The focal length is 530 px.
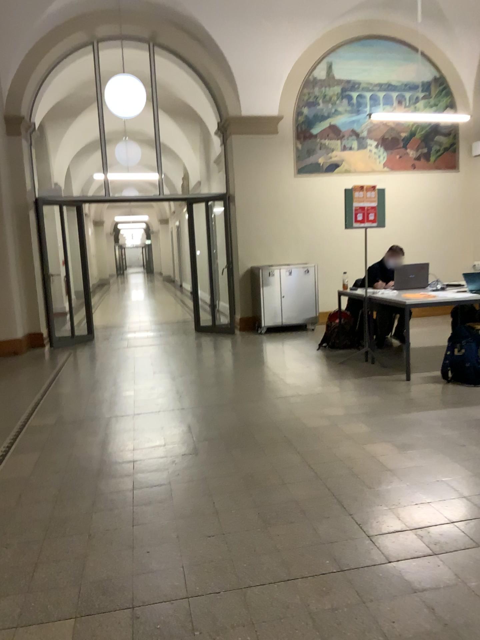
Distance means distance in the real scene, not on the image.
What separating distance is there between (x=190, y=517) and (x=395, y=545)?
3.06 ft

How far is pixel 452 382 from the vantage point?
4531 millimetres

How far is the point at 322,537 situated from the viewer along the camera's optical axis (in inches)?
89.9

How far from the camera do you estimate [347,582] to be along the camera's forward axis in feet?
6.48

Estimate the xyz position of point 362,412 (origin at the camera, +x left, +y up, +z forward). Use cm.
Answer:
(-91, -73, 394)

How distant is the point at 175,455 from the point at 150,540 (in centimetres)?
97

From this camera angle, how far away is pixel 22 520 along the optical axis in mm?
2592

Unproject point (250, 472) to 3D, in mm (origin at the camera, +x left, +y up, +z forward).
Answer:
(-62, -896, 2994)

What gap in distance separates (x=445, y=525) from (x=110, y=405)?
9.52 feet

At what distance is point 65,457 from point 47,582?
1.33m

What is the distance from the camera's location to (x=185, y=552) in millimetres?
2234

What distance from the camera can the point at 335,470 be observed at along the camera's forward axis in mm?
2961

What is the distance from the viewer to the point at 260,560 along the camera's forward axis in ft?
7.05

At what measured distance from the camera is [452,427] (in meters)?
3.52

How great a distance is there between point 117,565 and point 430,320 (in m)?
3.55

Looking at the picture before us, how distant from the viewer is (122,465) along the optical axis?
10.5ft

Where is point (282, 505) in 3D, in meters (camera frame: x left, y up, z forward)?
(-0.21, -0.93, 2.59)
